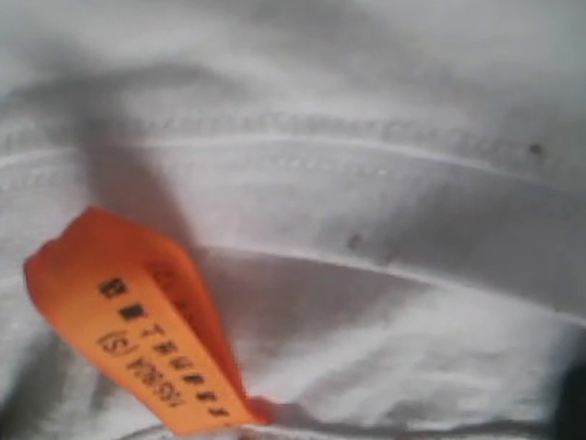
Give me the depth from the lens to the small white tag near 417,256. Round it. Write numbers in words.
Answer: not in the image
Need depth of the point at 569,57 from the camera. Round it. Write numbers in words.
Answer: eight centimetres
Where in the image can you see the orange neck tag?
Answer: 142,320
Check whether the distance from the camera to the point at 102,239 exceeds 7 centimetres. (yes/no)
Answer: yes
